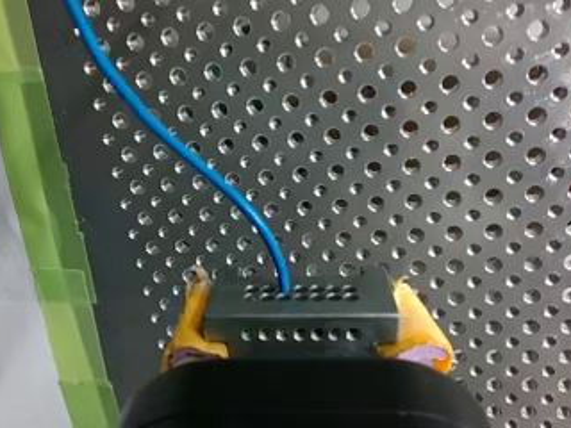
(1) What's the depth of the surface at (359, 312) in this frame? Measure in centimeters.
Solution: Looks like 10.7cm.
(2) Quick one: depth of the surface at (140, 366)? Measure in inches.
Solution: The camera is 14.7in from the surface at (140, 366).
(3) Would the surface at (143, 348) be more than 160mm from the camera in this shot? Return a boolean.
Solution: True
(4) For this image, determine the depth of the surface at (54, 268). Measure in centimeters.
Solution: 35.7cm, roughly.
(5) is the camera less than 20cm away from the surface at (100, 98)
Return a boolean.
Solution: False
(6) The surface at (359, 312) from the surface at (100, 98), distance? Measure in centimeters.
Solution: It's about 24.8cm.
